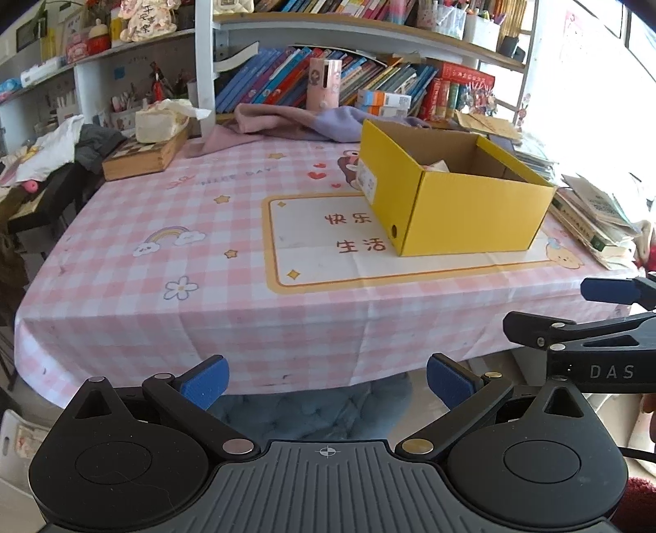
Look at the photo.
Tell me the distance from the viewpoint to the point at (x=417, y=69). -> 74.4 centimeters
Tell me the distance from the viewpoint to the point at (x=461, y=221). -> 35.4 centimeters
Tell me the distance from the viewpoint to the point at (x=566, y=185). -> 56.7 centimeters
Tell me the distance from the viewpoint to the point at (x=107, y=143). -> 57.7 centimeters
Tell me the distance from the viewpoint to the point at (x=316, y=154). -> 61.8 centimeters
